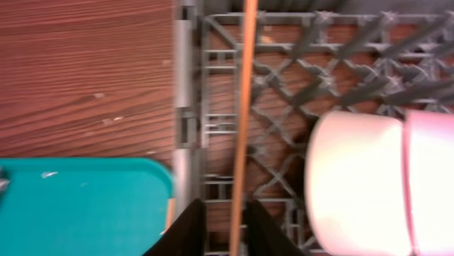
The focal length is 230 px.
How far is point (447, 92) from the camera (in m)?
0.243
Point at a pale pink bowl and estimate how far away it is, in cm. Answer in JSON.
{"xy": [355, 200], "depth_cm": 14.9}
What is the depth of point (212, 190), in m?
0.252
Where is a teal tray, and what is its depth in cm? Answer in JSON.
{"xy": [84, 205], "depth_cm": 25.3}
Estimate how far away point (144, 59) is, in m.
0.275
